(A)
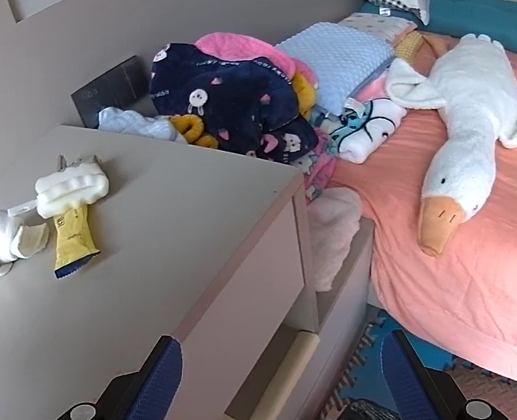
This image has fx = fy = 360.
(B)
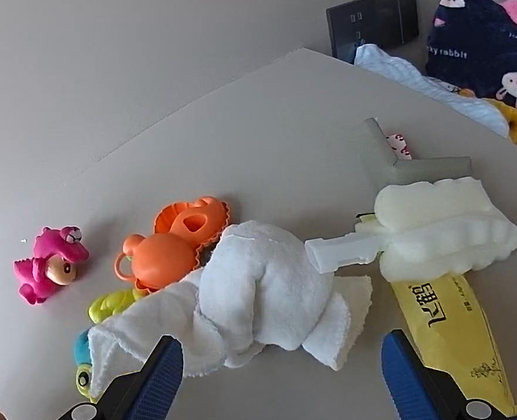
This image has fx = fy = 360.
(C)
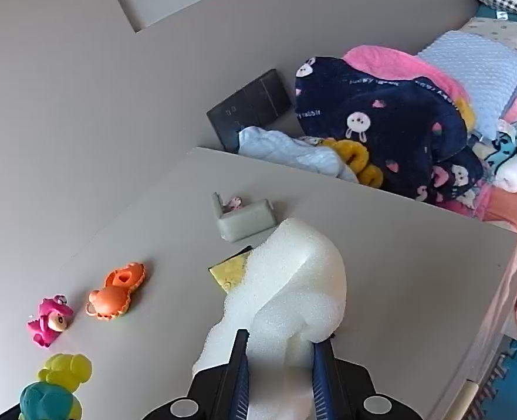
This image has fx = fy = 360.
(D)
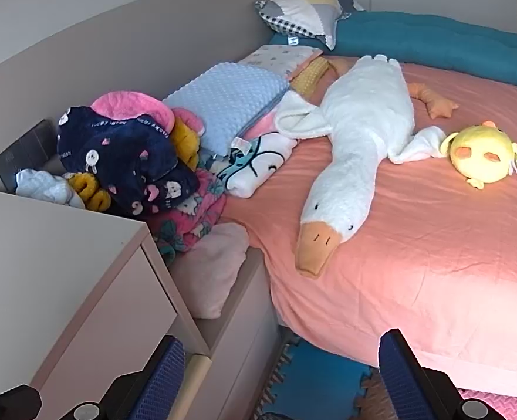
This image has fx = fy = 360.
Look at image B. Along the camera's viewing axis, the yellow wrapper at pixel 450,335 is 0.136 m out.
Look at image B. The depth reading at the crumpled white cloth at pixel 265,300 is 0.143 m.
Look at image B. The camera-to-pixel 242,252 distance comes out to 0.147 m.
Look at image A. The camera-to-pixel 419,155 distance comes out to 0.754 m.
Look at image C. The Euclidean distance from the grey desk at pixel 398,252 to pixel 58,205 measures 0.449 m.
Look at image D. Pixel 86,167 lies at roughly 0.666 m from the camera.
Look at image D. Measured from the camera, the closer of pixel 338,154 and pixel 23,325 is pixel 23,325.
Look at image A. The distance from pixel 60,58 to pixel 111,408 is 0.659 m.
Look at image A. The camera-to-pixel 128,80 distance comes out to 0.680 m.
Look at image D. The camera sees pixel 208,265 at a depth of 0.717 m.
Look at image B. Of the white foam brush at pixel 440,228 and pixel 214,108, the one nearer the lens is the white foam brush at pixel 440,228.
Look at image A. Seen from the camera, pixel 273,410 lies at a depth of 0.474 m.
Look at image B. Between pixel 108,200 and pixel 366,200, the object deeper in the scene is pixel 108,200.
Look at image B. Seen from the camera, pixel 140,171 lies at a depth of 0.312 m.
